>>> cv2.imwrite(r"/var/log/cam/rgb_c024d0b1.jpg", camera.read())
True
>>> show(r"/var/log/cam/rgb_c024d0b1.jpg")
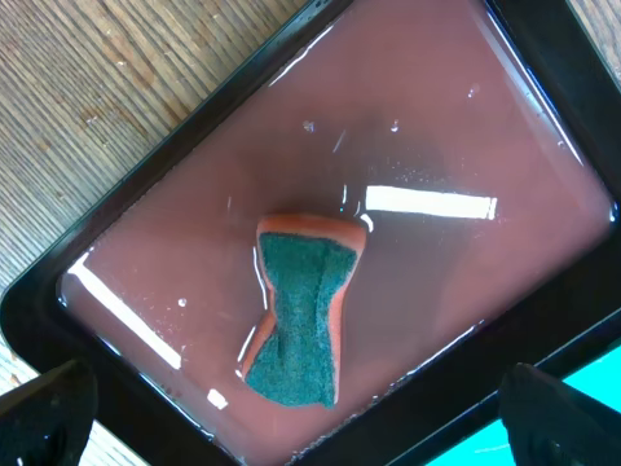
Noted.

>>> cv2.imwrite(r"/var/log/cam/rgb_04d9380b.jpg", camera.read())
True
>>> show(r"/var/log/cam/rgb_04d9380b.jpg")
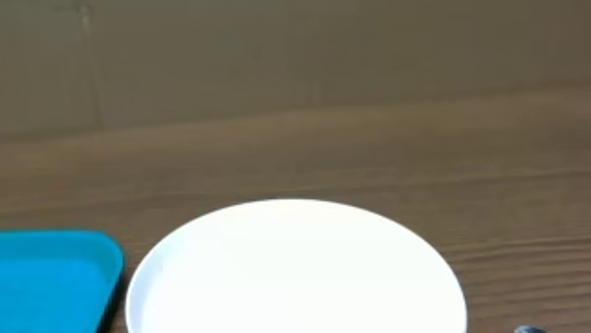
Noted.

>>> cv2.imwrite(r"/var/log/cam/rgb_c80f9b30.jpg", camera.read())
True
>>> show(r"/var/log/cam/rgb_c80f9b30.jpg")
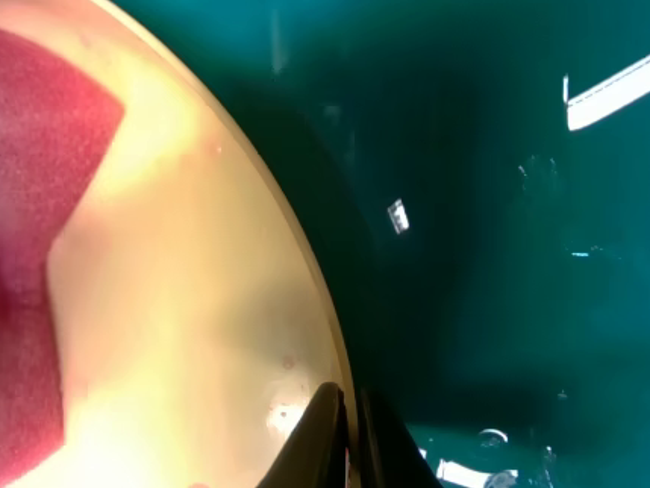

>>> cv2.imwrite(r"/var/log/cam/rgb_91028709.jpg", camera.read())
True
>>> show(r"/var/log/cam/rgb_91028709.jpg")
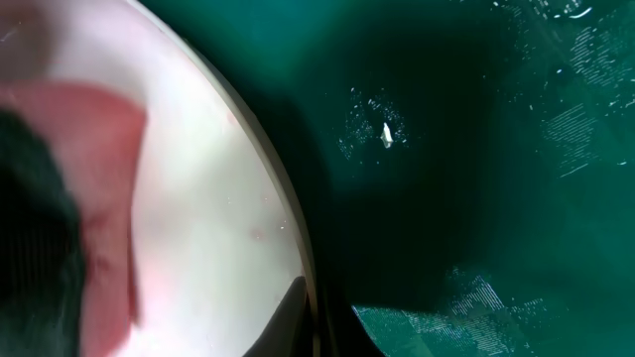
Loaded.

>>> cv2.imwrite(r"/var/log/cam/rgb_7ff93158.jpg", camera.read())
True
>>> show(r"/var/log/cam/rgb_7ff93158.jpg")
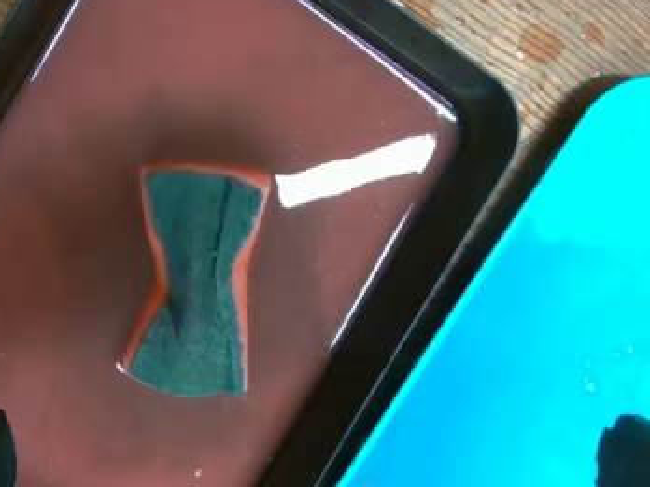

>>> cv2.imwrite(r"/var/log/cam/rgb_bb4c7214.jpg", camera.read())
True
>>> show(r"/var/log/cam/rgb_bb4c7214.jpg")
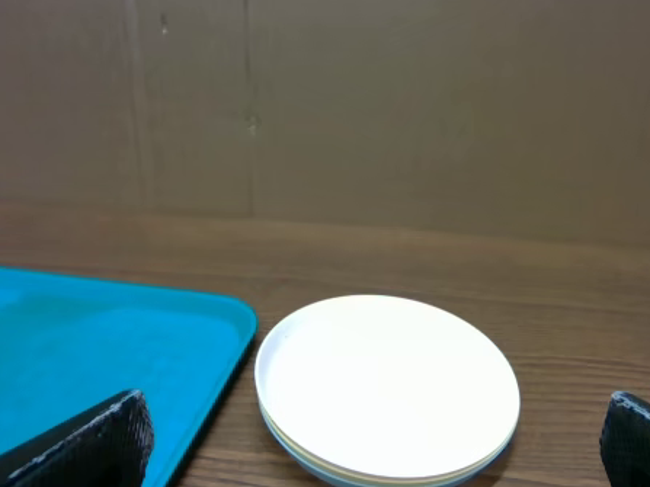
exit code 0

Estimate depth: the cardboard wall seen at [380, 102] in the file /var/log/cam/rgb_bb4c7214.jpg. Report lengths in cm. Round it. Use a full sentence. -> Measured from the camera, the cardboard wall seen at [380, 102] in the file /var/log/cam/rgb_bb4c7214.jpg is 58 cm away.
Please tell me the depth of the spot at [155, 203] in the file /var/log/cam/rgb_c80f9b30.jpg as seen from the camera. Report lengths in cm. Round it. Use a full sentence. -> Judging by eye, the spot at [155, 203] in the file /var/log/cam/rgb_c80f9b30.jpg is 11 cm from the camera.
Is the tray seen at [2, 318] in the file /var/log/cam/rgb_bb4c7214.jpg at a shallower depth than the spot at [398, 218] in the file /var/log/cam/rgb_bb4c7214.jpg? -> yes
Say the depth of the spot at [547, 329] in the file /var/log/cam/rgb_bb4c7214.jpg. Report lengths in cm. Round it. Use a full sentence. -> Relative to the camera, the spot at [547, 329] in the file /var/log/cam/rgb_bb4c7214.jpg sits at a depth of 42 cm.
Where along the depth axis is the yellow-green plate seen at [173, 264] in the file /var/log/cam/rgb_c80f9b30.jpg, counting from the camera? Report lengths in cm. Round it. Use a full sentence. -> From where the picture was taken, the yellow-green plate seen at [173, 264] in the file /var/log/cam/rgb_c80f9b30.jpg is about 11 cm away.
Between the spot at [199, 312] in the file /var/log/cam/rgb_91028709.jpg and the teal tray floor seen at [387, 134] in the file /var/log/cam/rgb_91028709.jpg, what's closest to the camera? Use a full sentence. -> Looking at the spot at [199, 312] in the file /var/log/cam/rgb_91028709.jpg and the teal tray floor seen at [387, 134] in the file /var/log/cam/rgb_91028709.jpg, what sits nearer the lens is the teal tray floor seen at [387, 134] in the file /var/log/cam/rgb_91028709.jpg.
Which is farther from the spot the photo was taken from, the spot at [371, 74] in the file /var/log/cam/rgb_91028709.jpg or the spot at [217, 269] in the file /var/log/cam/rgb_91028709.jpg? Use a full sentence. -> Of the spot at [371, 74] in the file /var/log/cam/rgb_91028709.jpg and the spot at [217, 269] in the file /var/log/cam/rgb_91028709.jpg, the one sitting further away is the spot at [217, 269] in the file /var/log/cam/rgb_91028709.jpg.
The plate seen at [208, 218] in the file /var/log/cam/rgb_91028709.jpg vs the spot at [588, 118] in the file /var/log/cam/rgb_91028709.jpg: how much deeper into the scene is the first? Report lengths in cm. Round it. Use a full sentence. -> Subtracting the depth of the spot at [588, 118] in the file /var/log/cam/rgb_91028709.jpg from that of the plate seen at [208, 218] in the file /var/log/cam/rgb_91028709.jpg gives 4 cm.
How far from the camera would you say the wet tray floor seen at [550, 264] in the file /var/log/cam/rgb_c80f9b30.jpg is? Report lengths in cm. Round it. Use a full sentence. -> Looking through the camera, the wet tray floor seen at [550, 264] in the file /var/log/cam/rgb_c80f9b30.jpg is about 9 cm away.
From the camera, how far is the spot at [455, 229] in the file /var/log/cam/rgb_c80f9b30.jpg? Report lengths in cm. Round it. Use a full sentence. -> Along the camera's viewing axis, the spot at [455, 229] in the file /var/log/cam/rgb_c80f9b30.jpg is 9 cm out.
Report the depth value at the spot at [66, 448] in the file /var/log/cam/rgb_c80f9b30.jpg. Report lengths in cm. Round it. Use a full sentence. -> The z-distance from the camera to the spot at [66, 448] in the file /var/log/cam/rgb_c80f9b30.jpg is 13 cm.
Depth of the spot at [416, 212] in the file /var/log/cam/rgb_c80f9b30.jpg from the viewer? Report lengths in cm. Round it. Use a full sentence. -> The spot at [416, 212] in the file /var/log/cam/rgb_c80f9b30.jpg is at a depth of 9 cm.
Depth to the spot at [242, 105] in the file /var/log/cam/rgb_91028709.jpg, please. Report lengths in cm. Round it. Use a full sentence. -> The spot at [242, 105] in the file /var/log/cam/rgb_91028709.jpg lies at roughly 10 cm from the camera.
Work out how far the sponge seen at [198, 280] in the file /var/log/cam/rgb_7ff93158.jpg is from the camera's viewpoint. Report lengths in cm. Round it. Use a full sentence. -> The sponge seen at [198, 280] in the file /var/log/cam/rgb_7ff93158.jpg has a depth from the camera of 24 cm.
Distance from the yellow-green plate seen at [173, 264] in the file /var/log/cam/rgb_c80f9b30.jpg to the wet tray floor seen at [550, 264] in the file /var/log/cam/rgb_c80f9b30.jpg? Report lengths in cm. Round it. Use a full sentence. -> As the crow flies, the wet tray floor seen at [550, 264] in the file /var/log/cam/rgb_c80f9b30.jpg to the yellow-green plate seen at [173, 264] in the file /var/log/cam/rgb_c80f9b30.jpg is 8 cm.
